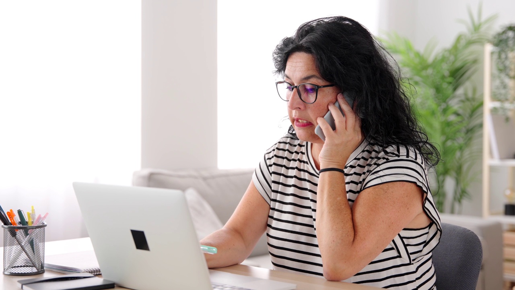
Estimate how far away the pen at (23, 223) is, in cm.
117.6
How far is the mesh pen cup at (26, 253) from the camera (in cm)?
116.1
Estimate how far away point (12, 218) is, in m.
1.181
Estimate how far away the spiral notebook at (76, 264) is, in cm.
128.4
